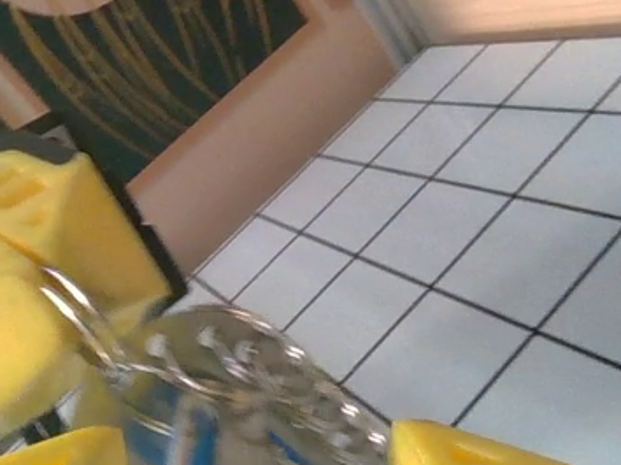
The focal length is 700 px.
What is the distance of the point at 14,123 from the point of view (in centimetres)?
69.3

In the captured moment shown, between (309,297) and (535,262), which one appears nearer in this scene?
(535,262)

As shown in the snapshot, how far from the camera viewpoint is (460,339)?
47.5 cm

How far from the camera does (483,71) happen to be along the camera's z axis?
0.732 m

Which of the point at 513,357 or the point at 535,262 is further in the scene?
the point at 535,262

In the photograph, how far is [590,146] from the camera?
0.547 meters

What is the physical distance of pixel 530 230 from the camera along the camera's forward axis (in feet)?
1.691

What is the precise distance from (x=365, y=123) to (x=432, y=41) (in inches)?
6.69

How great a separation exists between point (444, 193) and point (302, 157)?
291mm

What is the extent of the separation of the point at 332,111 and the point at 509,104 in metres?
0.268

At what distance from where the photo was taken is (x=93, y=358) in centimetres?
11.1

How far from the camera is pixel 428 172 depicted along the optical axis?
25.53 inches

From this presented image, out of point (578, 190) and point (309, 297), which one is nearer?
point (578, 190)

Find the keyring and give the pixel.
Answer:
[209, 362]

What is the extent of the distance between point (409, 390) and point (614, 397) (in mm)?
127

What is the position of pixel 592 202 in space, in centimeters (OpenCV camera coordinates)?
(19.5, -2.1, 50.1)

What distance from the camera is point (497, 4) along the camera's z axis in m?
0.753

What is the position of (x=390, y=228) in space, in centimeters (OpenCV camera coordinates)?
(6.8, -0.4, 61.6)
